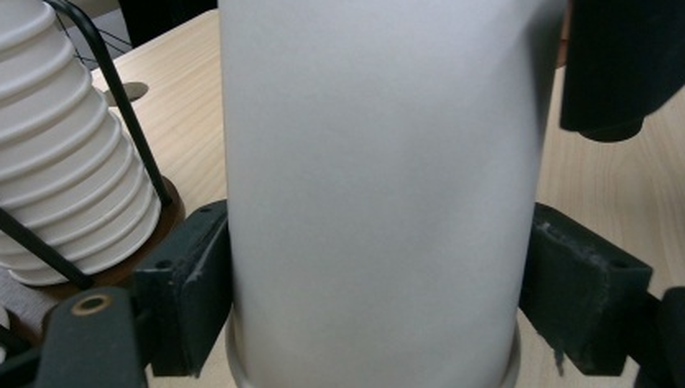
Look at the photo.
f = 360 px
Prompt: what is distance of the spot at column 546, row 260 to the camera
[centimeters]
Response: about 7.5 cm

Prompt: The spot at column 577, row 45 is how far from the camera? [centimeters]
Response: about 4.6 cm

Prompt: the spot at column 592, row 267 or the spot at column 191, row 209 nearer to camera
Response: the spot at column 592, row 267

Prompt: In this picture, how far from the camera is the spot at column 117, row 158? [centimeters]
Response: about 18.2 cm

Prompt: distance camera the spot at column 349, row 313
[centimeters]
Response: about 6.2 cm

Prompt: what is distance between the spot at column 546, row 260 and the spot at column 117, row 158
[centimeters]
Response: about 19.5 cm

